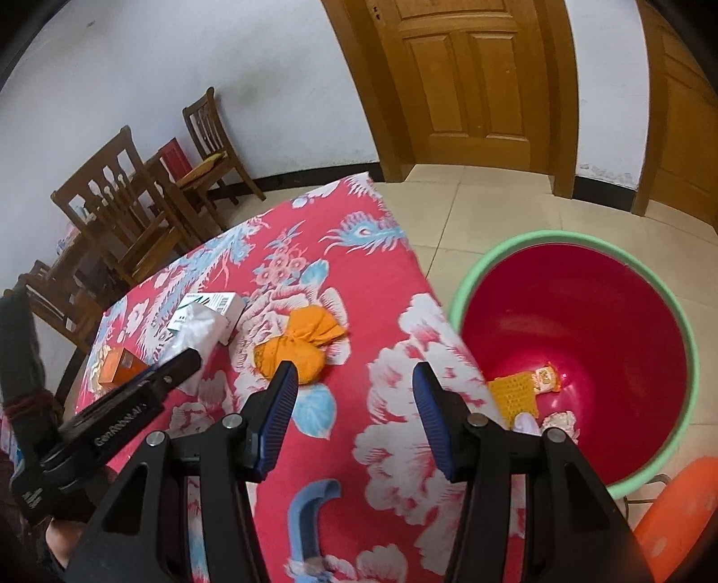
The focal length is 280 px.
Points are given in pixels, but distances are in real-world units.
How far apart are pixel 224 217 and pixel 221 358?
196.3cm

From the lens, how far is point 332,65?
946 mm

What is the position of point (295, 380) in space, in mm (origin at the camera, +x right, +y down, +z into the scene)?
(-26, 36, 114)

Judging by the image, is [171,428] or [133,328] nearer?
[171,428]

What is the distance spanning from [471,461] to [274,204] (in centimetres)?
184.4

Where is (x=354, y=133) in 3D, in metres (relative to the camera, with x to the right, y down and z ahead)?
(-0.012, -0.851, 1.251)

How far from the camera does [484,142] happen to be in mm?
1139

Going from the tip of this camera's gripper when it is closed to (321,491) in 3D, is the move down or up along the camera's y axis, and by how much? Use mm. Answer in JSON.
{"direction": "down", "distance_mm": 65}

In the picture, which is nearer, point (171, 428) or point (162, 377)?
point (162, 377)

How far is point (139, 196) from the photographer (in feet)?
2.881

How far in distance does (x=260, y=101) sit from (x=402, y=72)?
2.671 feet

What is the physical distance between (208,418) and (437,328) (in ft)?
0.627

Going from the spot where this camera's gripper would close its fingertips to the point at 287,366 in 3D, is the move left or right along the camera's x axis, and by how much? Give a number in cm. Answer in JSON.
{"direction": "left", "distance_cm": 3.0}

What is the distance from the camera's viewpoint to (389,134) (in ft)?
3.897

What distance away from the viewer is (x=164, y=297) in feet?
1.094

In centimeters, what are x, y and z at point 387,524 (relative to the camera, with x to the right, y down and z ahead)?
(1.7, 12.2, 11.0)

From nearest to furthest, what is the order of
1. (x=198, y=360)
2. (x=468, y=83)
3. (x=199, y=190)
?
(x=198, y=360), (x=468, y=83), (x=199, y=190)

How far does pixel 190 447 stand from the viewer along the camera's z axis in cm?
6.4

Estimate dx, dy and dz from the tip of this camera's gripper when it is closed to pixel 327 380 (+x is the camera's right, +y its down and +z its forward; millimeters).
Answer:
(-21, 20, 51)

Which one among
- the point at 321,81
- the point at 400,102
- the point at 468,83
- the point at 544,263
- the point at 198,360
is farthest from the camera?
the point at 400,102

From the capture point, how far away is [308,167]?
1562 millimetres

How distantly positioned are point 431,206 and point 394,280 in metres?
1.082

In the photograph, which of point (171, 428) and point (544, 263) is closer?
point (171, 428)

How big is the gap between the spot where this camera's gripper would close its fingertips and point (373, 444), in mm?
52

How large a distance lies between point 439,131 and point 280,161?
1001 millimetres

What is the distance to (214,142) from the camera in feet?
4.863

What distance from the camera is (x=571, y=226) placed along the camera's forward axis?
0.848 meters
